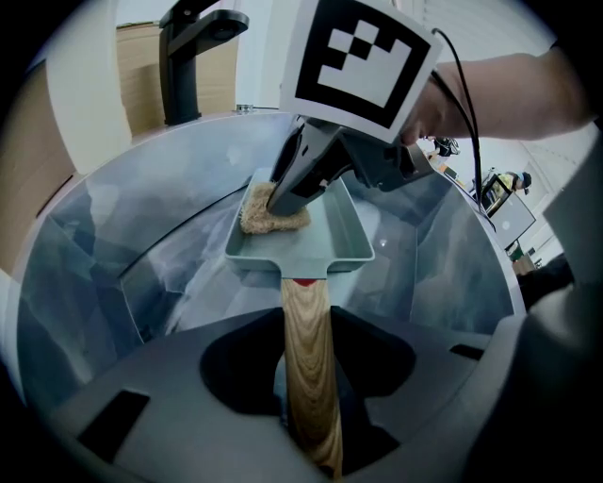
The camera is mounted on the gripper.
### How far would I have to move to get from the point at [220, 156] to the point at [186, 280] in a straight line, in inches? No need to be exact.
7 inches

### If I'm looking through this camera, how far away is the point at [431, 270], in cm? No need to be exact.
15 centimetres

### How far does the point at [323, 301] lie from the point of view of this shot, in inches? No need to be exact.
4 inches

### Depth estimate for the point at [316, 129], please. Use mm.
81 millimetres

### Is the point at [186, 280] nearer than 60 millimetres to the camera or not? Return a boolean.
False

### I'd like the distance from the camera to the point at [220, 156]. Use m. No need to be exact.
0.18 metres

